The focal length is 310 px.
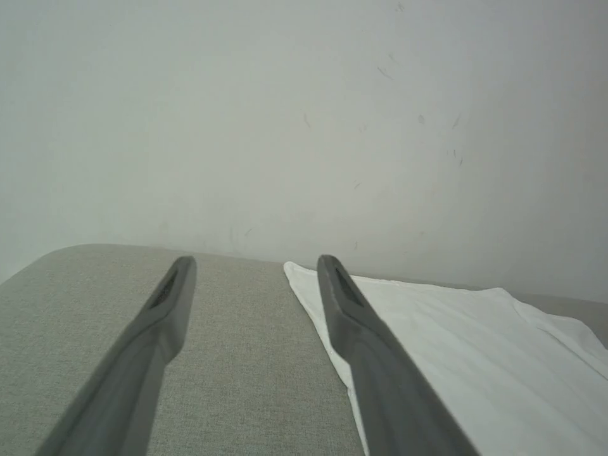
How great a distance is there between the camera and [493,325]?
0.444 m

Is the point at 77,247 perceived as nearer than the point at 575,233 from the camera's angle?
Yes

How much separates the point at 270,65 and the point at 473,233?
0.504m

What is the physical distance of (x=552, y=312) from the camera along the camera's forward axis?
0.524 m

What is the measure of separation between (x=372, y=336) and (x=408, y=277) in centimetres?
66.4

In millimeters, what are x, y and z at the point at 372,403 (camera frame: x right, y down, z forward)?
(13, 35, 65)

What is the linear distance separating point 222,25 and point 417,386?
566 mm

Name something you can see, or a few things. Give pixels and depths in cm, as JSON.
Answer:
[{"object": "garment", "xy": [467, 354], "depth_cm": 37.0}]

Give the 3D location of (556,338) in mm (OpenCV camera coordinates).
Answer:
(330, 145, 444)

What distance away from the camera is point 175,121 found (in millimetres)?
535

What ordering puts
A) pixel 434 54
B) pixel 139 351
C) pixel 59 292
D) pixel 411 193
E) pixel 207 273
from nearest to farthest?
pixel 139 351 → pixel 59 292 → pixel 207 273 → pixel 434 54 → pixel 411 193

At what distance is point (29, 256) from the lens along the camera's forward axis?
25.25 inches

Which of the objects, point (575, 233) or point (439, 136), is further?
point (575, 233)

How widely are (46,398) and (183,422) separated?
116mm

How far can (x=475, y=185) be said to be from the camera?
0.623m

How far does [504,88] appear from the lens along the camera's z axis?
1.812ft

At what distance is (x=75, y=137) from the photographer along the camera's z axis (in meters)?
0.535

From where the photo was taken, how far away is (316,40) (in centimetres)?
49.8
